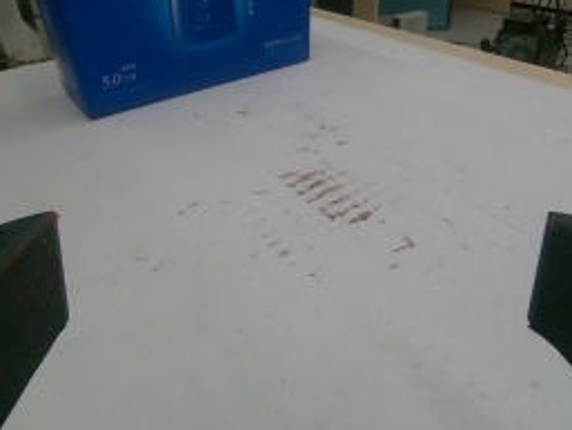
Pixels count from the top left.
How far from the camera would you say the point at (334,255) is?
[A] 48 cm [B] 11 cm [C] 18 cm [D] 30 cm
[D]
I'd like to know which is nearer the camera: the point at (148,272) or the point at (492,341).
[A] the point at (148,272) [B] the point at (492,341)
[B]
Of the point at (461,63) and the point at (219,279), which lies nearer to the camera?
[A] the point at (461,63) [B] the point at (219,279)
[B]
